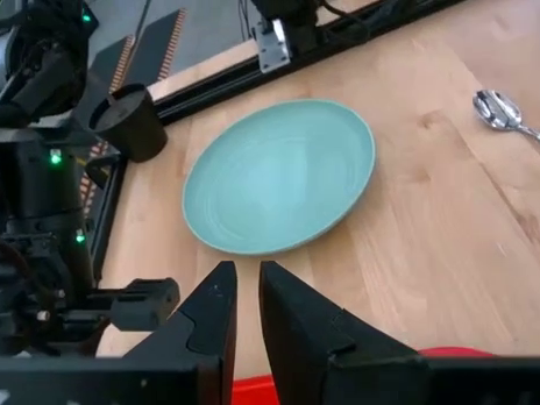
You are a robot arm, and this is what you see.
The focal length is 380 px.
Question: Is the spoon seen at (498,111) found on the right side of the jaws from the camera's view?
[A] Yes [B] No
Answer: A

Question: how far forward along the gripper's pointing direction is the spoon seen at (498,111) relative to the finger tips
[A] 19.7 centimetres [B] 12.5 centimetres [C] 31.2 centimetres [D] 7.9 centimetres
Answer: C

